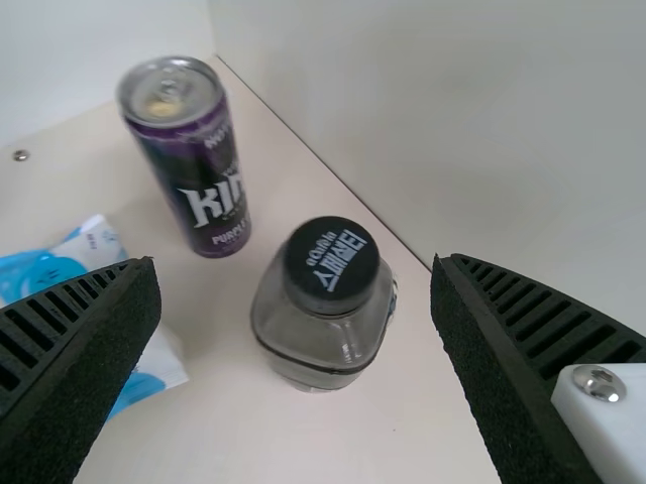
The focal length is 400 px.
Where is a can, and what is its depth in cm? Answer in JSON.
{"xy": [172, 98], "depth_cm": 20.9}
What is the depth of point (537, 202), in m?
0.22
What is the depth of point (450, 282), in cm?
10.0
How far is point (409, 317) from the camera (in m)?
0.32
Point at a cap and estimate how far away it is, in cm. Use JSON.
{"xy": [330, 257], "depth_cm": 15.4}
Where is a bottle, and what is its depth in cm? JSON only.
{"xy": [326, 296], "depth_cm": 14.7}
